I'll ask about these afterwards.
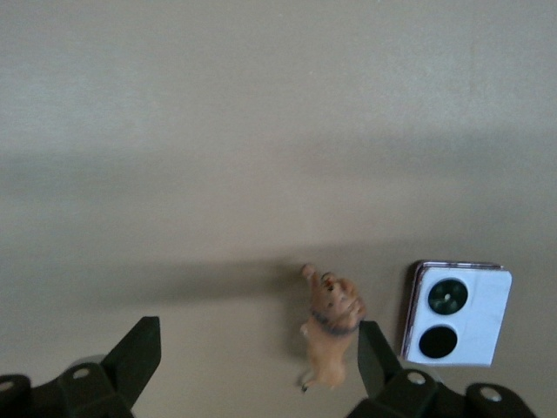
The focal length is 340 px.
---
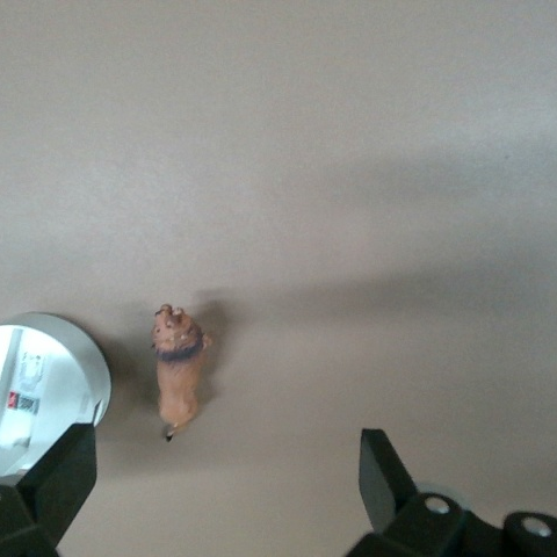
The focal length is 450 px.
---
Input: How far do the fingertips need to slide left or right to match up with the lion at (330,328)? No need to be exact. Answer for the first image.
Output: 41 millimeters right
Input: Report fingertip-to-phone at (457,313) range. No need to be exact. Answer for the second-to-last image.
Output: 173 millimeters
